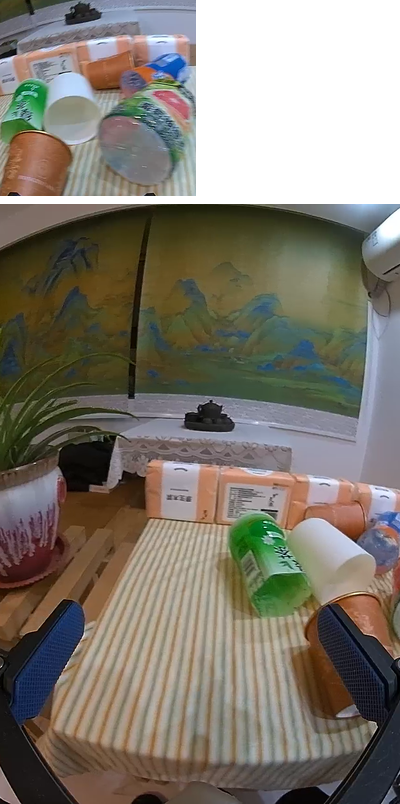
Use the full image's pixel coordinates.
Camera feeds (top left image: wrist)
distance camera to the point at column 105, row 85 (centimeters) = 36.7
the point at column 86, row 10 observed depth (centimeters) = 124.7
the orange cup at column 36, row 174 distance from lens (centimeters) = 15.6
depth of the white cup at column 72, row 109 (centimeters) = 24.2
distance between the white cup at column 72, row 109 and the green bottle at column 23, row 109 (centimeters) = 7.1
camera-nearest of the green bottle at column 23, row 109 and the watermelon-print bottle at column 145, row 132 = watermelon-print bottle
the point at column 49, row 91 camera depth (centimeters) = 28.6
the point at column 156, row 97 depth from viewpoint (centimeters) = 18.4
